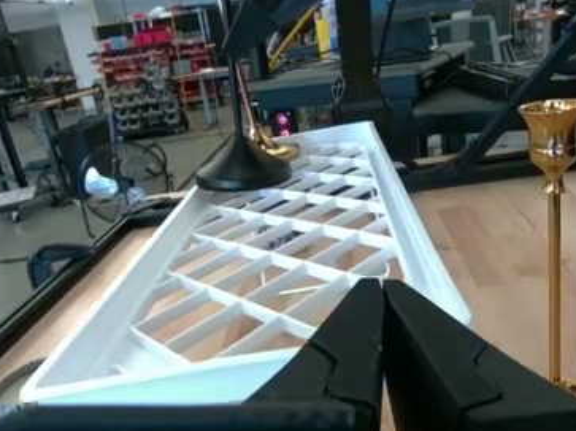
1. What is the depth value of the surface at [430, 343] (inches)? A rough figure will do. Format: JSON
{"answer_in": 3}
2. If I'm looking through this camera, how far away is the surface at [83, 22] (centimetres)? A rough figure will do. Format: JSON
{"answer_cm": 430}
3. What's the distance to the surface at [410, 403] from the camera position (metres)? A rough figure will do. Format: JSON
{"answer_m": 0.08}
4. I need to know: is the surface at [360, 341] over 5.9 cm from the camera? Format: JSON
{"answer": true}
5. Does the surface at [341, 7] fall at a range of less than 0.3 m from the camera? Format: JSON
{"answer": false}
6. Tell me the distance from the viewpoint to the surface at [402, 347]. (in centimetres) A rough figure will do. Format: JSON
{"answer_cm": 8}
